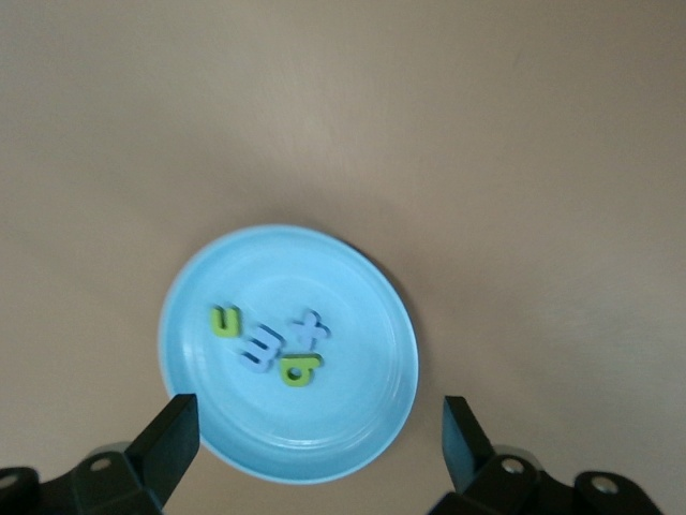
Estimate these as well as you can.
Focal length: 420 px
(1) Guess how far the spot at <513, 182> is from the lens. Answer in mm.
Solution: 287
(2) Which one is closer up, the spot at <167, 460> or the spot at <330, 65>?
Solution: spot at <167, 460>
(3) From where the camera is, is the spot at <10, 175> the more distant one compared to the spot at <472, 231>? Reply YES or NO.
Solution: YES.
(4) What's the distance to the spot at <366, 380> from the camera position? Answer in mm.
Solution: 316
(5) is the spot at <173, 107> closer than 200mm to the camera
Reply YES or NO.
Solution: NO.
